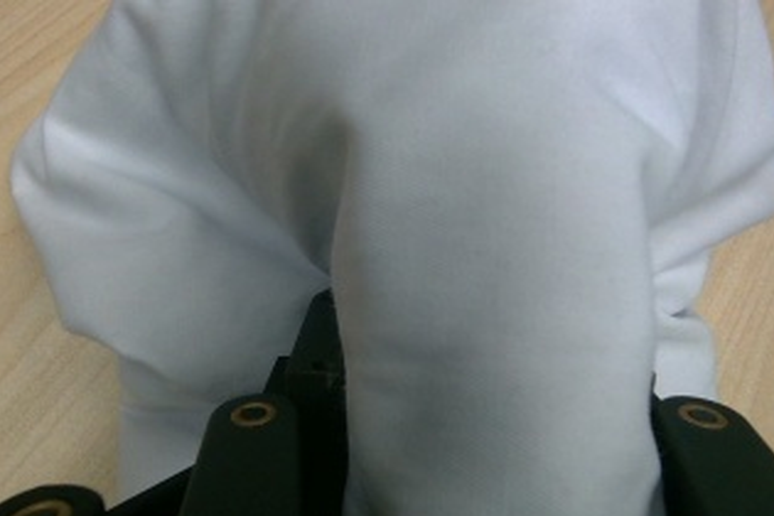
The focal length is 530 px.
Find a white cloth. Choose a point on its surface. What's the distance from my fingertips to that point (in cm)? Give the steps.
Where the fingertips would meet: at (446, 325), depth ~ 11.2 cm
White cloth: at (487, 163), depth ~ 6.0 cm
Forward = object depth - fingertip depth = 6.0 - 11.2 = -5.2 cm
Right of the fingertips ~ 0.0 cm
Down from the fingertips ~ -2.1 cm
Total distance = sqrt(forward**2 + right**2 + down**2) = sqrt((-5.2)**2 + 0.0**2 + (-2.1)**2) = 5.6 cm
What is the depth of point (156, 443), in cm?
9.9
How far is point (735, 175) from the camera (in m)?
0.097
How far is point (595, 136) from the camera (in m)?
0.060
